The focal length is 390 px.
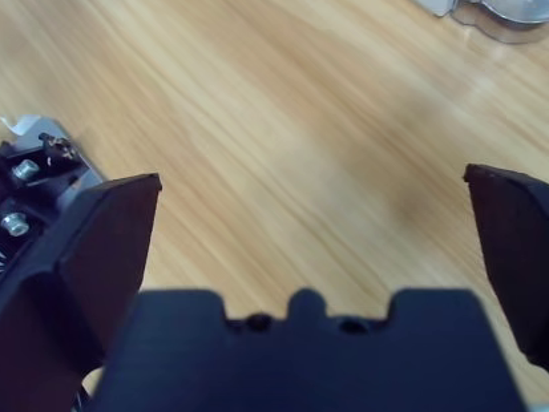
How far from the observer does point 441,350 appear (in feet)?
0.16

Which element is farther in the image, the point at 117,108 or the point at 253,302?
the point at 117,108

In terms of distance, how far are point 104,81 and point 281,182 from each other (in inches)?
7.29

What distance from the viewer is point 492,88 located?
0.871 ft

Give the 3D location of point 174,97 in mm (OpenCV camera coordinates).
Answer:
(-81, -89, 329)

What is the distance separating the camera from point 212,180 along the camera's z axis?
0.31 metres

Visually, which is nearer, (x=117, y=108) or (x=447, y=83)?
(x=447, y=83)

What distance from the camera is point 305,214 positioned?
28.4 cm

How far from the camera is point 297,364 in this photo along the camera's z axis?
0.05 meters

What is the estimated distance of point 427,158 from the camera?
26.8 cm

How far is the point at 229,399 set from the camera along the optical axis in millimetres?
47

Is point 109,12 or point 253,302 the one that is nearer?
point 253,302

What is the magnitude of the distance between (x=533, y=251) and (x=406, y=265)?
7.20 inches

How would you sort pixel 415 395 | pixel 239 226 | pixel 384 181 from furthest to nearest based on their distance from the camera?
pixel 239 226 > pixel 384 181 > pixel 415 395

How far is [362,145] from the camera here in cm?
28.2

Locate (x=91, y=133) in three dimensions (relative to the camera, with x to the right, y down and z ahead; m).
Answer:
(-0.154, -0.061, 0.344)

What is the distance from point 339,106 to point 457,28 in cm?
10.4

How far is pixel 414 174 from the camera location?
0.882ft

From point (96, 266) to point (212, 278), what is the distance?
0.21 meters

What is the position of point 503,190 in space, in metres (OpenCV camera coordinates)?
(0.058, -0.004, 0.096)

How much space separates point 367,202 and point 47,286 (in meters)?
0.23

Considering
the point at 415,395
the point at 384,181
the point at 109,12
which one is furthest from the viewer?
the point at 109,12

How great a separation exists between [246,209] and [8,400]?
23.3 centimetres
